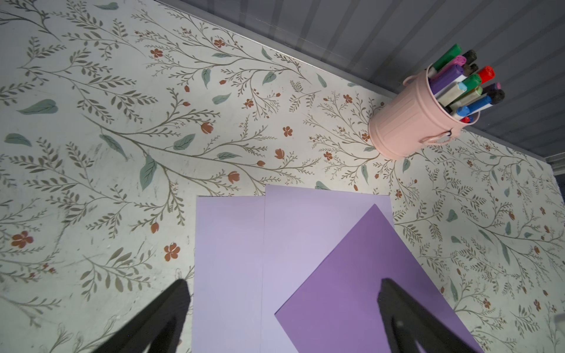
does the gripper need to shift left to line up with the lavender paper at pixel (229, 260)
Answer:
Yes
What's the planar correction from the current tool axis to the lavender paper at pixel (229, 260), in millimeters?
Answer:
Left by 62 mm, down by 102 mm
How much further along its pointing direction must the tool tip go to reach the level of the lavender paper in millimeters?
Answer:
105 mm
